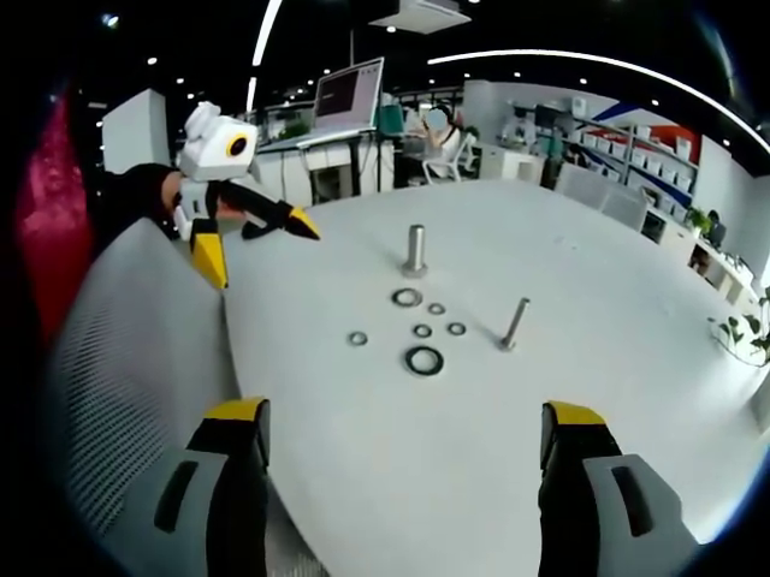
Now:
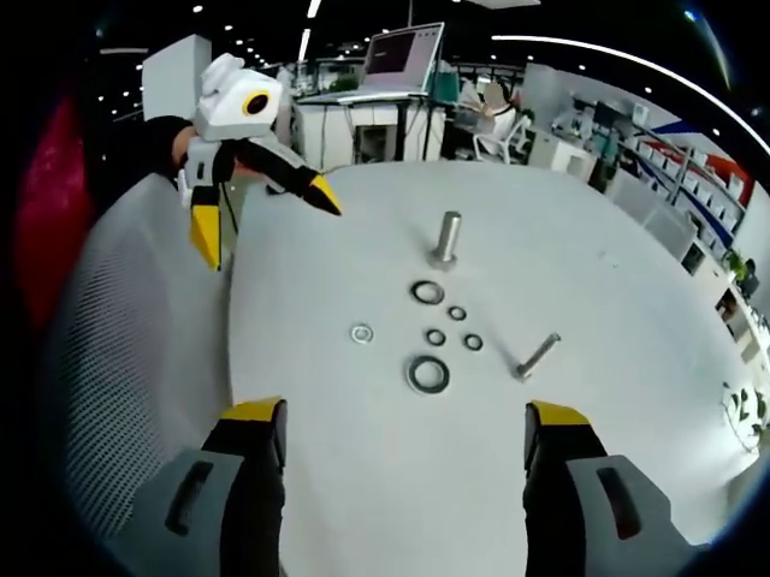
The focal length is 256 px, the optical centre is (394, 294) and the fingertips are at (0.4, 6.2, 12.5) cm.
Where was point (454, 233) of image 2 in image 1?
[420, 244]
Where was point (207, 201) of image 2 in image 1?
[208, 230]
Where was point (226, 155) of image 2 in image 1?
[213, 195]
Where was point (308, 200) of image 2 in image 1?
[289, 229]
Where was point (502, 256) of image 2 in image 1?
[467, 258]
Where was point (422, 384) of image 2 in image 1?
[419, 369]
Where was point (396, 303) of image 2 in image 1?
[381, 310]
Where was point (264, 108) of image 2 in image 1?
[243, 150]
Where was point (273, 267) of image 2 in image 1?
[266, 292]
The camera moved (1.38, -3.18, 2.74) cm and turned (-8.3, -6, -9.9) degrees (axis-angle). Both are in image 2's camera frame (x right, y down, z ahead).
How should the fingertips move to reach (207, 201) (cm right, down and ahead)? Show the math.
Same point in image 1: (208, 230)
Lens distortion: too large to triangulate
Depth by eye: about 14.2 cm
Right of the camera: about -13.8 cm
Down from the camera: about -6.8 cm
From the fingertips = (right, down, depth) - fingertips = (-13.8, -6.8, 14.2) - (0.4, 6.2, 12.5) = (-14.2, -13.0, 1.7) cm
If I closed now, would that point be between the fingertips? no
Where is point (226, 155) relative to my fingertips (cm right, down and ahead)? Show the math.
Same point in image 1: (213, 195)
Lens distortion: too large to triangulate
Depth by eye: about 17.4 cm
Right of the camera: about -15.6 cm
Down from the camera: about -12.9 cm
From the fingertips = (right, down, depth) - fingertips = (-15.6, -12.9, 17.4) - (0.4, 6.2, 12.5) = (-16.0, -19.1, 4.9) cm
If I closed now, would that point be between the fingertips? no
